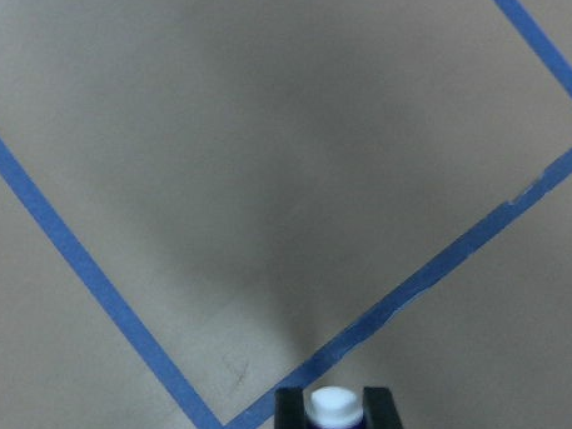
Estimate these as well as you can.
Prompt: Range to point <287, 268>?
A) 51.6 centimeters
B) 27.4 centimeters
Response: B

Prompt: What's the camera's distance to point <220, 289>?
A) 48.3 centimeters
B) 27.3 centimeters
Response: B

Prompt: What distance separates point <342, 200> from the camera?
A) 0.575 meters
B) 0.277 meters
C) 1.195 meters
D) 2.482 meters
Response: B

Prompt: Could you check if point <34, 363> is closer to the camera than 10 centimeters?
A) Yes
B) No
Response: B

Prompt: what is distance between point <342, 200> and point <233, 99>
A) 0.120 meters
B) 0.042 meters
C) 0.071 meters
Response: C

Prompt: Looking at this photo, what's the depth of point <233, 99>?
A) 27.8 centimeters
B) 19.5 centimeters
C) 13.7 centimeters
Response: A

